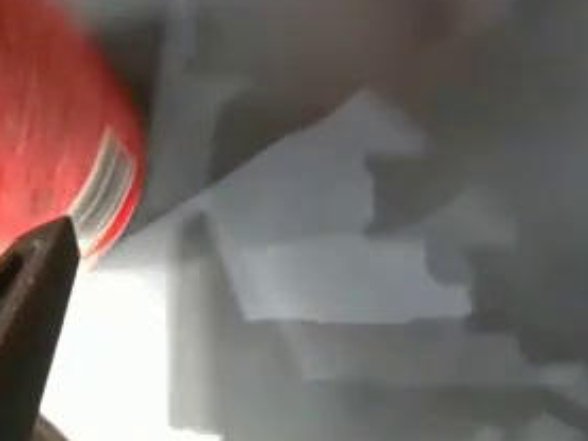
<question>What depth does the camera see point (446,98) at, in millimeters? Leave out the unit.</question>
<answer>220</answer>
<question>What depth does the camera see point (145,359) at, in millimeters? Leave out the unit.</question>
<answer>197</answer>
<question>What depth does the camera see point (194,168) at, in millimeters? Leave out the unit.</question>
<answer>209</answer>
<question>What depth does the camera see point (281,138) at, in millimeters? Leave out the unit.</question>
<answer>213</answer>
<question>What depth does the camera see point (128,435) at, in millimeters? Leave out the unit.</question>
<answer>193</answer>
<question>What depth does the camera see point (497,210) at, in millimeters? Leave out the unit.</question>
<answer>213</answer>
